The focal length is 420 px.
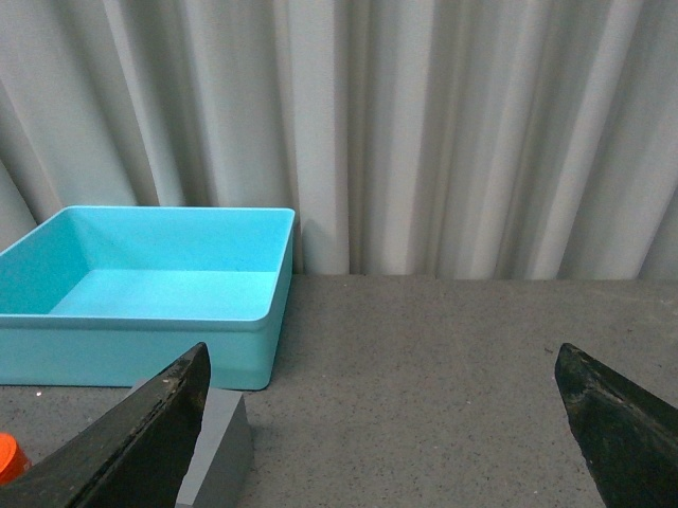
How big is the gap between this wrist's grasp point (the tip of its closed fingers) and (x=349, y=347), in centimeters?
39.6

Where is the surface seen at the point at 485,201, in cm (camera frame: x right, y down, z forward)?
(19.7, -7.8, 56.7)

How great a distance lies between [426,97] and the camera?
49.6 cm

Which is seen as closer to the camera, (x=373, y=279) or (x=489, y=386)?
(x=489, y=386)

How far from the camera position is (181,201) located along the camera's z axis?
0.591m

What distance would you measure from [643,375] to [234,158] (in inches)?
21.46

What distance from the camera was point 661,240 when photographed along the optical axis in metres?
0.600

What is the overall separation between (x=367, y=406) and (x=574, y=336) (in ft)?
0.918

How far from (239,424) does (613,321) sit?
0.477 m

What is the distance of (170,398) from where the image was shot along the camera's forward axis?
79mm

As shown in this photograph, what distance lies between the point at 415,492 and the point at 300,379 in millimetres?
161

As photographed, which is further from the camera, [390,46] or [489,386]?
[390,46]

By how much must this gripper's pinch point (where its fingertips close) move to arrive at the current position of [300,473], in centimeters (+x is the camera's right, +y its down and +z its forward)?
(-4.1, 16.0, 25.6)

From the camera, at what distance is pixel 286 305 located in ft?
1.828

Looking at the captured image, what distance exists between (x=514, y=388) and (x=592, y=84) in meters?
0.357

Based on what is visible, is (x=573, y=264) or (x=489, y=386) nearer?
(x=489, y=386)

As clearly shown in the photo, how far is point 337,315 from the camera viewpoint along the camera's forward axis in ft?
1.766

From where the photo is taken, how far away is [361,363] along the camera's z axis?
467 mm

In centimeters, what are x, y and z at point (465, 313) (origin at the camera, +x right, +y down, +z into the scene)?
(16.3, 7.1, 54.6)

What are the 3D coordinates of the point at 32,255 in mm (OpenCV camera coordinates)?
(-378, -4, 513)

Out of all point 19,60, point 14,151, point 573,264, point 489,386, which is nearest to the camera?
point 489,386

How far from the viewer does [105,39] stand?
49.1 cm

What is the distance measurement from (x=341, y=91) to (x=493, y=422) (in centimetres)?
39.3

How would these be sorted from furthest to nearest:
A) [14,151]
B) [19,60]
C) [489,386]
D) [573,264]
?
[573,264] > [14,151] > [19,60] > [489,386]

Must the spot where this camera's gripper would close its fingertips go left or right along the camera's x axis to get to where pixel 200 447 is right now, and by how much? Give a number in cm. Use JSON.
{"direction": "left", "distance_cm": 10.5}

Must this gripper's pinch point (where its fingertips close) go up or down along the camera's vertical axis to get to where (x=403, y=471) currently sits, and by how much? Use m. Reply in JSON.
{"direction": "down", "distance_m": 0.158}

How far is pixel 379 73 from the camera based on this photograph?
20.25 inches
